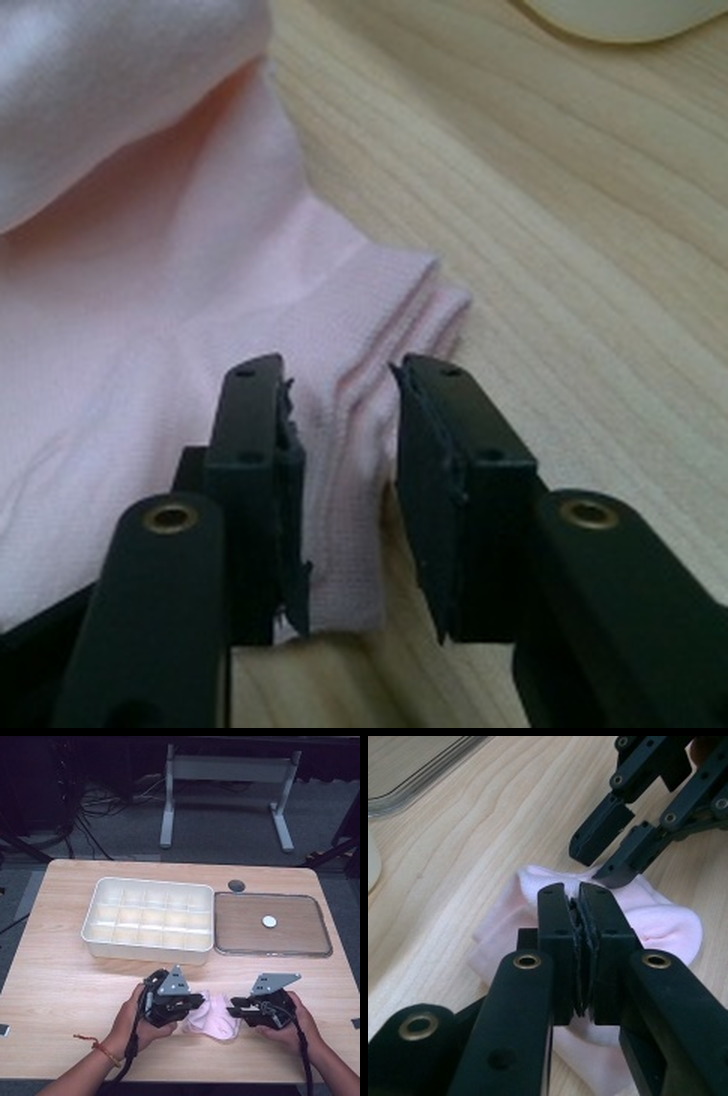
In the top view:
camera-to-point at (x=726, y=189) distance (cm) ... 15.0
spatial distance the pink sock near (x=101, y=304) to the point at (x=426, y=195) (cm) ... 7.4
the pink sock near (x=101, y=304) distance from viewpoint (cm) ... 11.9
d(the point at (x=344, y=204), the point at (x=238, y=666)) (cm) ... 9.6
